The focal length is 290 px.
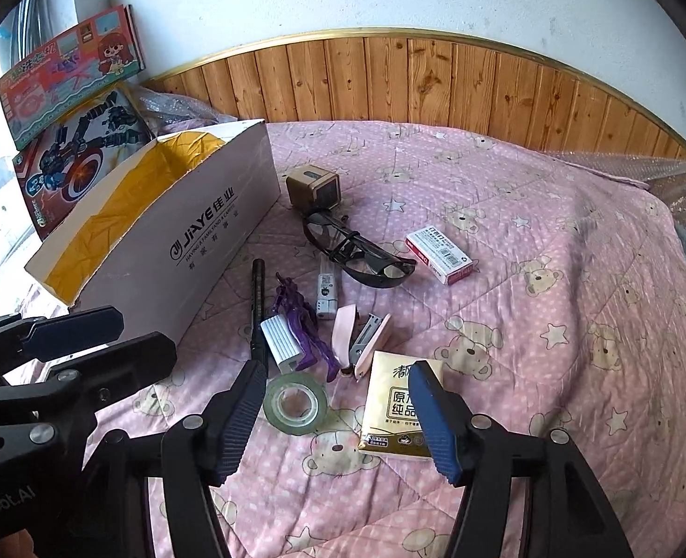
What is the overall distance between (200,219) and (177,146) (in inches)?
9.24

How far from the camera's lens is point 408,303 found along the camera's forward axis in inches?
10.43

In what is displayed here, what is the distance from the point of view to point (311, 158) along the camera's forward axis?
1.576 feet

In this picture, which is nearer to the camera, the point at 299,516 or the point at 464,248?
the point at 299,516

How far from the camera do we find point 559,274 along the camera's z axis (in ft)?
0.840

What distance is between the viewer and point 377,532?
0.134 m

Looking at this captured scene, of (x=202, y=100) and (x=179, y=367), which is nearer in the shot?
(x=179, y=367)

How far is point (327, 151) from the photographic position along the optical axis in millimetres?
495

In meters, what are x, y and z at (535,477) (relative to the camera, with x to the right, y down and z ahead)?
(0.056, 0.056, 0.053)

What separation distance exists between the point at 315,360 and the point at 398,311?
91 mm

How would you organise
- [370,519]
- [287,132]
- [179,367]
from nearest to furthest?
[370,519] → [179,367] → [287,132]

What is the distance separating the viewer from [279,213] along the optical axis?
377 mm

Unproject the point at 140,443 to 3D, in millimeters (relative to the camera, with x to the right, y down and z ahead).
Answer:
(-61, 49, 59)

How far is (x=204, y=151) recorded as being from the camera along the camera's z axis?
372 millimetres

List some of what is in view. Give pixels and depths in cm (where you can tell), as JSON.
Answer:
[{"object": "tissue pack", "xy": [395, 399]}, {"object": "open white cardboard box", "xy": [188, 236], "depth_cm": 23.9}, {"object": "purple toy", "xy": [302, 320], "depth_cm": 23.9}, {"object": "tape roll", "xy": [296, 402], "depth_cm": 20.6}, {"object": "pink stapler", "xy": [365, 343], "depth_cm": 22.2}]

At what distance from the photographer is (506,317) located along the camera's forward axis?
243 mm

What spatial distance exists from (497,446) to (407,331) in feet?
0.607

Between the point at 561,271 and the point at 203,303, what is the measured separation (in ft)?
1.321
